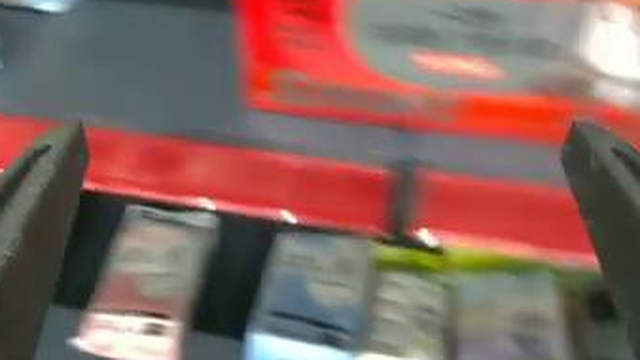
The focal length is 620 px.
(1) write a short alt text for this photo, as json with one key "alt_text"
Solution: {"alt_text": "blurry view between two dark gripper fingers of shelves with red edge strips and small colourful packages below"}
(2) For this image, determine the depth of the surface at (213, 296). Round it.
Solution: 29 in
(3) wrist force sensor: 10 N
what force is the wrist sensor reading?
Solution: the wrist force sensor reads 10 N.
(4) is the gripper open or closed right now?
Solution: it's open
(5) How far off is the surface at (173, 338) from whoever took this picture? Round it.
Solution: 26 in
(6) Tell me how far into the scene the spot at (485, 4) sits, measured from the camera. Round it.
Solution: 12 in
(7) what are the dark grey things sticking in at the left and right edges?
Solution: they're the two fingers of the gripper.
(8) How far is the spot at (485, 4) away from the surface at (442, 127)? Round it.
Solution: 3 in
